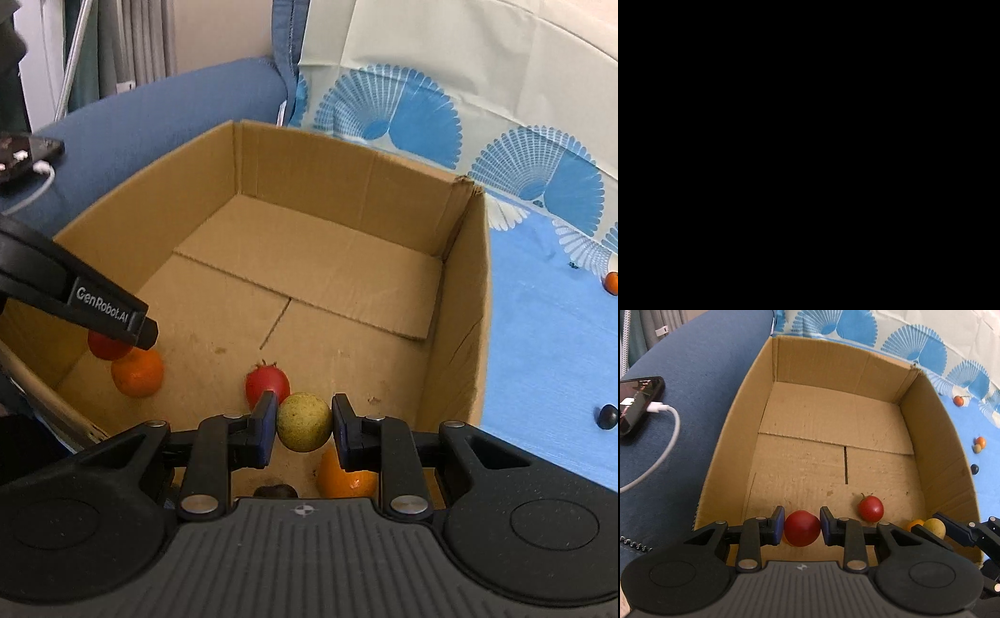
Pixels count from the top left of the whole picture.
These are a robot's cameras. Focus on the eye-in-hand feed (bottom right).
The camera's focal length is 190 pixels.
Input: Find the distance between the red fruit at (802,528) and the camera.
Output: 14.3cm
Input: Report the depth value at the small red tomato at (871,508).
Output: 21.2cm
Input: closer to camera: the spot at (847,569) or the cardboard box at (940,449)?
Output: The spot at (847,569)
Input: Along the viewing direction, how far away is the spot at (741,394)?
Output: 17.4cm
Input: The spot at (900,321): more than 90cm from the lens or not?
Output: No
